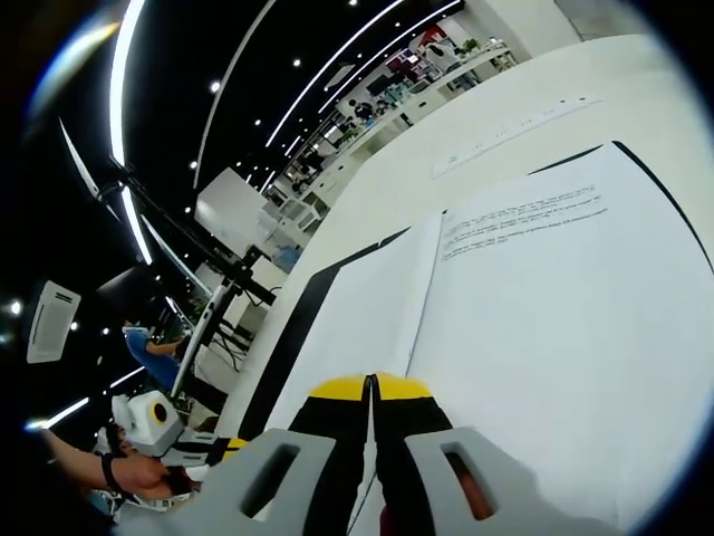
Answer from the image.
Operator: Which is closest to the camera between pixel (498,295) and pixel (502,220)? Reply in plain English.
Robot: Of pixel (498,295) and pixel (502,220), the camera is closer to pixel (498,295).
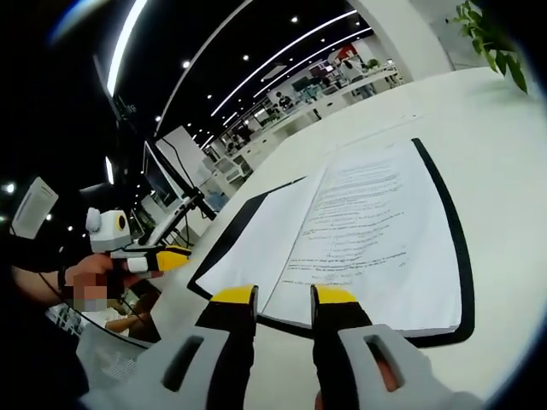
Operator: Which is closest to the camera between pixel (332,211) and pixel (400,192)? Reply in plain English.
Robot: Of pixel (332,211) and pixel (400,192), the camera is closer to pixel (400,192).
